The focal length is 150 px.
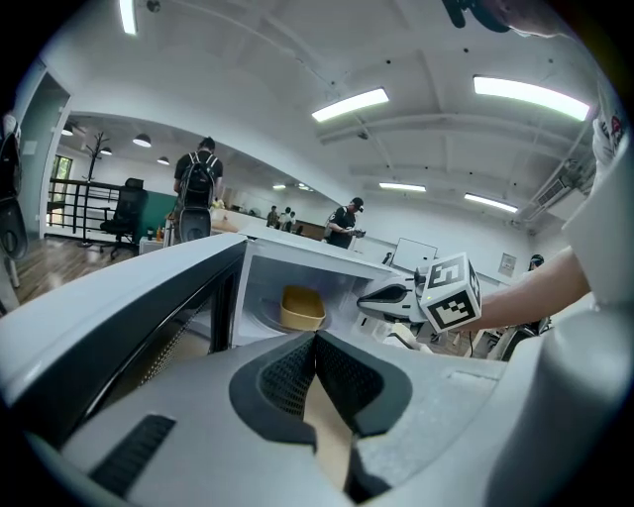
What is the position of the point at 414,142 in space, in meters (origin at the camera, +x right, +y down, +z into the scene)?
(2.045, -2.377, 2.356)

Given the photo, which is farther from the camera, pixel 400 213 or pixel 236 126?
pixel 400 213

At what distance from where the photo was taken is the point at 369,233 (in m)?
5.147

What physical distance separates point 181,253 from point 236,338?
0.833ft

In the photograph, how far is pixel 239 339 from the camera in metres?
0.268

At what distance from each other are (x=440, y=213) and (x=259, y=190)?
593.2cm

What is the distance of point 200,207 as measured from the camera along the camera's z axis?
1240 mm

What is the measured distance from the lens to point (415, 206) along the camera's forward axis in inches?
165.19

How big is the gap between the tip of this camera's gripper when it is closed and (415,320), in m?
0.146

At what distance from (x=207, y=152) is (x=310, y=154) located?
282.1cm

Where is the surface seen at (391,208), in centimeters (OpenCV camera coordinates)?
(256.3, -161.1, 468.4)

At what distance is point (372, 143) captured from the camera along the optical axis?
2.909 metres

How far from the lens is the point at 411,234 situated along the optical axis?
4260 mm

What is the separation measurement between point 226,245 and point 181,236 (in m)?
1.550

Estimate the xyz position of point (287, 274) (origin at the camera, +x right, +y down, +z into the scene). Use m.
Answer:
(-0.102, 0.068, 0.520)

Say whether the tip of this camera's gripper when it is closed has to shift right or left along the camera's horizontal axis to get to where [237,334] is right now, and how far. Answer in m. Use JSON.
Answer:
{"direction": "left", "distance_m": 0.168}

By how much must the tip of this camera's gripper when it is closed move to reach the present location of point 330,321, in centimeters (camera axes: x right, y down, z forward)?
(3.3, 14.4, 31.6)

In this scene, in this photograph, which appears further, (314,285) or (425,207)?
(425,207)

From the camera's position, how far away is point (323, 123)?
282.5 centimetres

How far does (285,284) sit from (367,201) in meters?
5.546

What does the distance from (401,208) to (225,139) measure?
5.108 metres

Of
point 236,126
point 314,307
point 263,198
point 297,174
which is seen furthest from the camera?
point 263,198

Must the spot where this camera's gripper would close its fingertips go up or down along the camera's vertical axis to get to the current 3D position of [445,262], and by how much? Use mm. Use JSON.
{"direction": "up", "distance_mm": 43}

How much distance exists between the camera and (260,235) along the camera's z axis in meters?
0.273

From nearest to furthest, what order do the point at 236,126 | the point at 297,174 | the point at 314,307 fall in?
1. the point at 314,307
2. the point at 236,126
3. the point at 297,174

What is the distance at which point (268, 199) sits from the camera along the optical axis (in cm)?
503.5
